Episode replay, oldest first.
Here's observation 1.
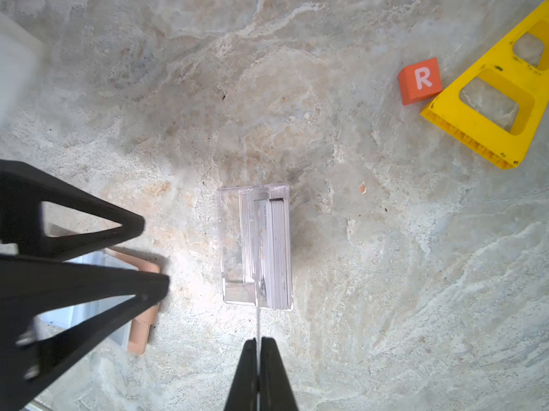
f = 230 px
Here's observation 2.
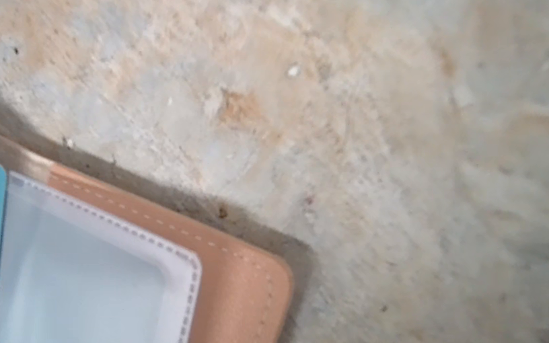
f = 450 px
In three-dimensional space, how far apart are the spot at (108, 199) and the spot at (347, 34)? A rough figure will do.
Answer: My estimate is 6 cm.
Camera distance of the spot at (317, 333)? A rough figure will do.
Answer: Close to 9 cm.
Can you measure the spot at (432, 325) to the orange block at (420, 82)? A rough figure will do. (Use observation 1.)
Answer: 24 cm
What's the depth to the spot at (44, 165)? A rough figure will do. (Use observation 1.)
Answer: Somewhere near 28 cm.
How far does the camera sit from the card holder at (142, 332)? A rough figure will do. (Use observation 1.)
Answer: It's about 27 cm away.
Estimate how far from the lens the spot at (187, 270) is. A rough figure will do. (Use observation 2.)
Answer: About 9 cm from the camera.
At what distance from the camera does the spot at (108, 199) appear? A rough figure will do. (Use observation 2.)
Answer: The camera is 9 cm from the spot at (108, 199).
